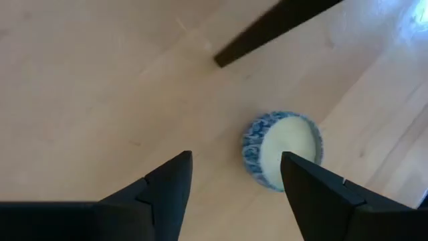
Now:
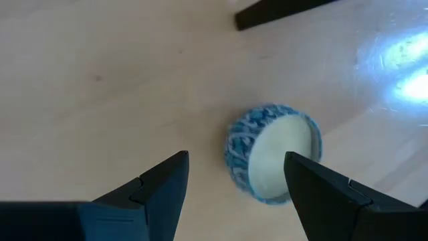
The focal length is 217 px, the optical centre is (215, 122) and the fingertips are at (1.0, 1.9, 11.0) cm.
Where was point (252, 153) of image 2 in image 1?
[262, 158]
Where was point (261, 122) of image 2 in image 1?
[260, 133]
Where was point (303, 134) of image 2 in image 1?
[301, 129]
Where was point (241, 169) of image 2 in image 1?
[258, 172]
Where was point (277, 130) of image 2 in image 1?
[275, 134]
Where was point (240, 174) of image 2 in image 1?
[259, 176]
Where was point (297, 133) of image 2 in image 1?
[295, 130]
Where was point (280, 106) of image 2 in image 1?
[272, 114]
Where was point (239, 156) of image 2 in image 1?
[253, 164]
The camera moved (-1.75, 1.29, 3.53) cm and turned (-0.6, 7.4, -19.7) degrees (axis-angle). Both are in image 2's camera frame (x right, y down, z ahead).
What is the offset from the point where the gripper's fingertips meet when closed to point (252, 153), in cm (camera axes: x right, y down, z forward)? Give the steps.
Same point in image 1: (262, 158)
Lens distortion: small
With the camera's turn undone = (262, 158) rotated by (0.6, -7.4, 19.7) degrees = (220, 164)
Shift in x = 220 - 252 = -32 px
Pixels from centre = 220 - 215 = 5 px
Depth = (focal length * move right - pixels from centre * move ahead) / shift = (217 * (-1.75) - 5 * 3.53) / (-32) = (-379.75 - 17.65) / (-32) = -397.4 / (-32) = 12.4 cm
Right of the camera = (x - centre x) * depth / focal length = (252 - 215) * 12.4 / 217 = 2.1 cm
Down from the camera = (y - centre y) * depth / focal length = (153 - 122) * 12.4 / 217 = 1.8 cm
Offset = (right, down, depth) - fingertips = (2.1, 1.8, 12.4) - (1.0, 1.9, 11.0) = (1.1, -0.1, 1.4) cm
If I closed now, would that point be between the fingertips? maybe
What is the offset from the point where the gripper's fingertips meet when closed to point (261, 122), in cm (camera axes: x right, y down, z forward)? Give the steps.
Same point in image 1: (260, 133)
Lens distortion: small
With the camera's turn undone = (260, 133) rotated by (0.6, -7.4, 19.7) degrees = (226, 140)
Shift in x = 226 - 261 = -35 px
Pixels from centre = 226 - 215 = 11 px
Depth = (focal length * move right - pixels from centre * move ahead) / shift = (217 * (-1.75) - 11 * 3.53) / (-35) = (-379.75 - 38.83) / (-35) = -418.58 / (-35) = 12.0 cm
Right of the camera = (x - centre x) * depth / focal length = (261 - 215) * 12.0 / 217 = 2.5 cm
Down from the camera = (y - centre y) * depth / focal length = (122 - 122) * 12.0 / 217 = 0.0 cm
Offset = (right, down, depth) - fingertips = (2.5, 0.0, 12.0) - (1.0, 1.9, 11.0) = (1.5, -1.9, 1.0) cm
If I closed now, would that point be between the fingertips? no
